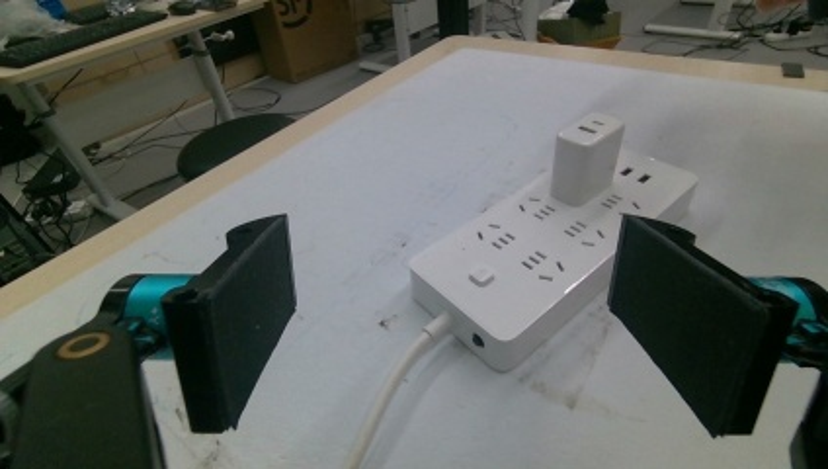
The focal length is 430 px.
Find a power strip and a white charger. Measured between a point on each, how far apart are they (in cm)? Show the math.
Power strip: pixel (516, 272), depth ≈ 25.7 cm
White charger: pixel (588, 145), depth ≈ 27.2 cm
Difference across the image ≈ 9.5 cm
Depth difference = 27.2 − 25.7 = 1.5 cm
Distance = √(difference across the image² + depth difference²) = √(9.5² + 1.5²) = 9.6 cm
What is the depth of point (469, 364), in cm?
24.5
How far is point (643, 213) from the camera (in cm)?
28.6
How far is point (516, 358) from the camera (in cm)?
23.6
